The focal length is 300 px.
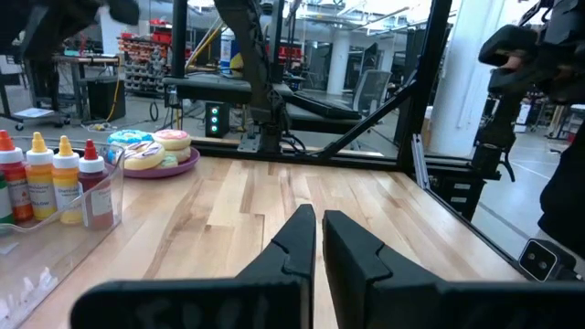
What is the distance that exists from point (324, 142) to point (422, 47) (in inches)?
14.24

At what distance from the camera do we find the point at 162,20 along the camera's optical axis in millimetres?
4454

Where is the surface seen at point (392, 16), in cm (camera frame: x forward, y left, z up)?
(439.4, -145.9, 224.9)

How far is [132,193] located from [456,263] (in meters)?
0.538

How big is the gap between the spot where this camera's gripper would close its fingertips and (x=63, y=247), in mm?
336

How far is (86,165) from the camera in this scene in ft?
1.249

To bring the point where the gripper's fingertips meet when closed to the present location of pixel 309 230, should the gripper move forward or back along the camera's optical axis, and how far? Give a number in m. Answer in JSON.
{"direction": "back", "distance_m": 0.026}

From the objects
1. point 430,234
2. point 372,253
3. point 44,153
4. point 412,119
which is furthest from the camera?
point 412,119

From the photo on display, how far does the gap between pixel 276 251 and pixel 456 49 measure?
419.8 centimetres

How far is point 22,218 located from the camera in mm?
395

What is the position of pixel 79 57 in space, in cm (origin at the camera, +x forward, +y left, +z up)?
(342.2, 252.6, 128.8)

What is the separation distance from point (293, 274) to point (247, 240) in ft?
1.248

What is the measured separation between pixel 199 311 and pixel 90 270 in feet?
1.260

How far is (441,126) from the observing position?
3811 millimetres

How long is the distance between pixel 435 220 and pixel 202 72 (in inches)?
41.43

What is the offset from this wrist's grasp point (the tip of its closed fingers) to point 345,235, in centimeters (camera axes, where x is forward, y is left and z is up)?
(-2.9, -0.4, 0.0)

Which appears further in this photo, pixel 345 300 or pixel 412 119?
pixel 412 119

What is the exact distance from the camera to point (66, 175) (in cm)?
38.1

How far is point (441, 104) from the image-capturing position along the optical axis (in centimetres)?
373.4

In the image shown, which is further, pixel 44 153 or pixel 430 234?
pixel 430 234

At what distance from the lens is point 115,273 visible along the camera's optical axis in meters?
0.334

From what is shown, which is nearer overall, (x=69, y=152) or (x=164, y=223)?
(x=69, y=152)

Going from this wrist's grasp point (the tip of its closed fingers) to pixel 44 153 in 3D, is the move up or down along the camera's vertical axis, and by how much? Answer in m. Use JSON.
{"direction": "up", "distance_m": 0.036}

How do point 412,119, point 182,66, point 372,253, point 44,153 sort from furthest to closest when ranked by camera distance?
1. point 182,66
2. point 412,119
3. point 44,153
4. point 372,253

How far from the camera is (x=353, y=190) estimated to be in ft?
2.128

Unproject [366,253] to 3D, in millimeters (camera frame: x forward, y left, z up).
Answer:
(70, -17, -21)

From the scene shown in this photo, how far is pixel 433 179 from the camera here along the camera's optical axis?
944 millimetres
